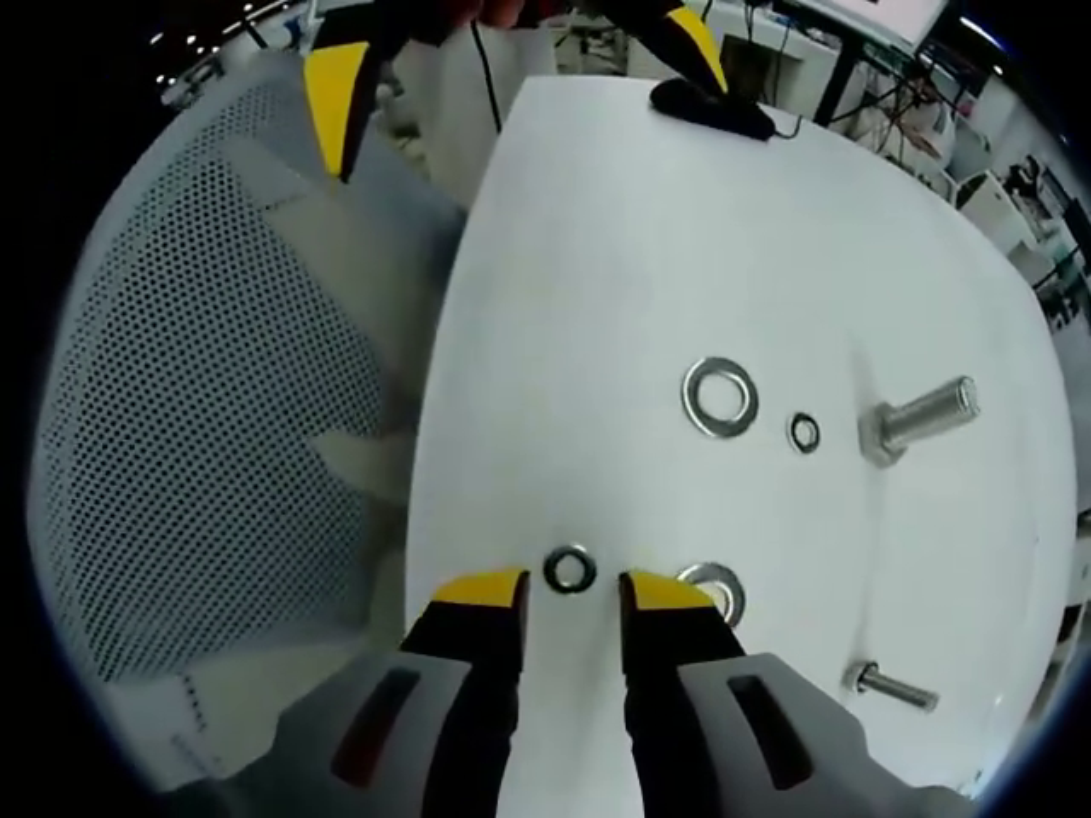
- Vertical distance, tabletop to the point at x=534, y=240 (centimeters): 0.0
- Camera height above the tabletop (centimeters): 13.7
